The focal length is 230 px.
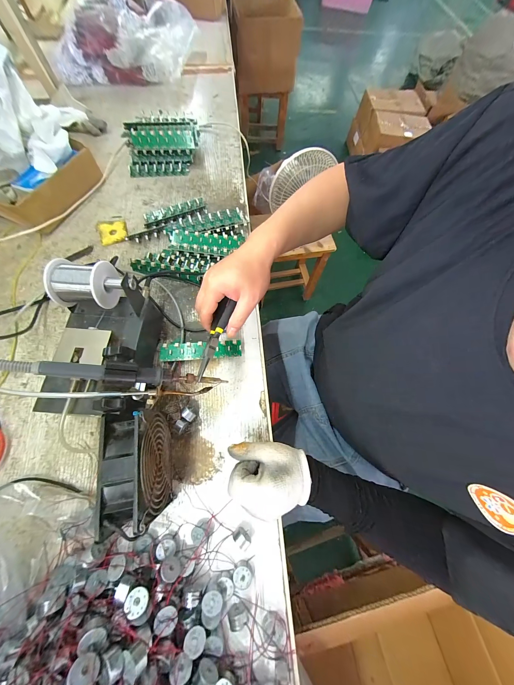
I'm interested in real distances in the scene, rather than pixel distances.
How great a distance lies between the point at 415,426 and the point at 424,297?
0.14 m

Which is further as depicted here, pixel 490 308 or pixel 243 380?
pixel 243 380

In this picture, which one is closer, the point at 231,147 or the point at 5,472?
the point at 5,472

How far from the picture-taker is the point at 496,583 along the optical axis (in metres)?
0.22

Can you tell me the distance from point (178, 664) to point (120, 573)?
10.9 cm

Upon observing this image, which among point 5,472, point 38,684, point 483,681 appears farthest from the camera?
point 483,681

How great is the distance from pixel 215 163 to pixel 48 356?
561 mm

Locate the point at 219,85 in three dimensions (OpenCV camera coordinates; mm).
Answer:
(-110, -752, 679)

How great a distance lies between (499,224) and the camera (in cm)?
18.9

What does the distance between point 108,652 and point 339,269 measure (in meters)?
1.23

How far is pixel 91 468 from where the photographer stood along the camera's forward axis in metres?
0.34

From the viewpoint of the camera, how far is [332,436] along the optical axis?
0.44 metres

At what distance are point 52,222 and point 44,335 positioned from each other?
0.818 ft

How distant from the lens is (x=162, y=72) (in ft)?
2.10

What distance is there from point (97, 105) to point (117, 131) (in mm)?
143

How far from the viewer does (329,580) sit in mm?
562

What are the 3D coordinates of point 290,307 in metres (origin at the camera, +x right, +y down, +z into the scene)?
(0.176, -0.185, 1.232)

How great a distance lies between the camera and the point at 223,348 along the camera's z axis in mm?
397

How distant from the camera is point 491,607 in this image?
22.3 centimetres

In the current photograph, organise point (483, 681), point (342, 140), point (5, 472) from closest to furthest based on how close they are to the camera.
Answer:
point (5, 472)
point (483, 681)
point (342, 140)

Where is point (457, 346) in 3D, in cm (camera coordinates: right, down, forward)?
(18.2, 0.3, 21.2)

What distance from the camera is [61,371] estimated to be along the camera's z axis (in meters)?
0.22

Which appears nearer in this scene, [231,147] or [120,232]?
[120,232]
